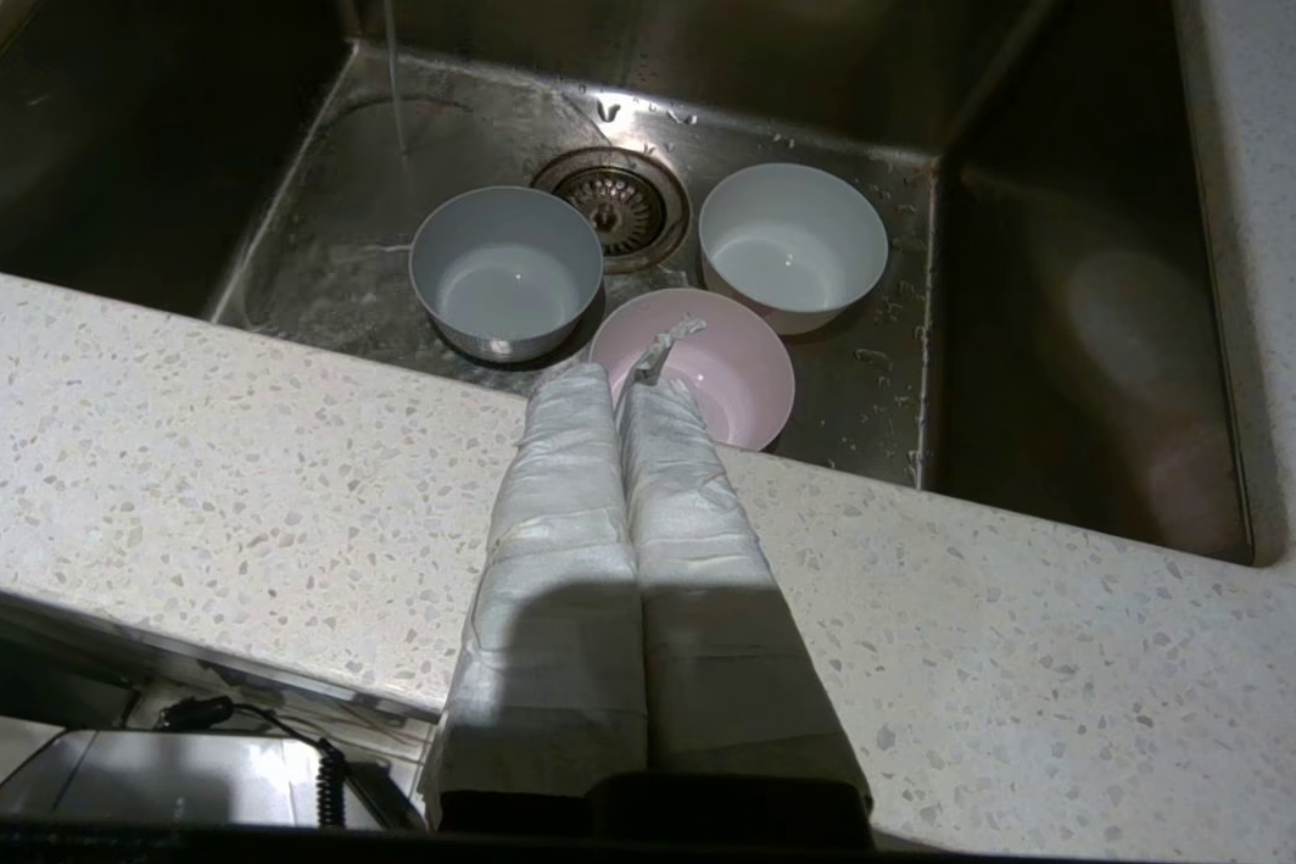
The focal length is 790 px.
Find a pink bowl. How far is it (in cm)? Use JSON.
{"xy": [727, 366], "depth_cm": 50.8}
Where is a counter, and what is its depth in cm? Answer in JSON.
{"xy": [118, 414], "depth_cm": 24.5}
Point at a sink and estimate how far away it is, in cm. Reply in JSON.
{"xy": [1079, 306], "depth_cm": 37.6}
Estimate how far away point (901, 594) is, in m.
0.221
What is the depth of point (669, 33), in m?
0.572
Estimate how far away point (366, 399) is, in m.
0.251
